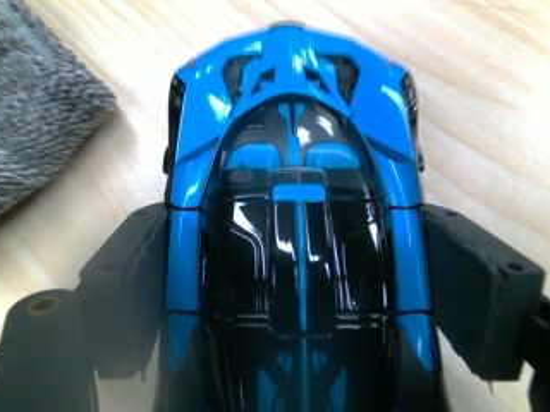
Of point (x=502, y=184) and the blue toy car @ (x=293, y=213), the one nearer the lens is the blue toy car @ (x=293, y=213).
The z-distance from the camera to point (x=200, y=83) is 9.1 cm.
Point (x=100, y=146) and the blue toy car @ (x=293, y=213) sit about 8.6 cm from each other.
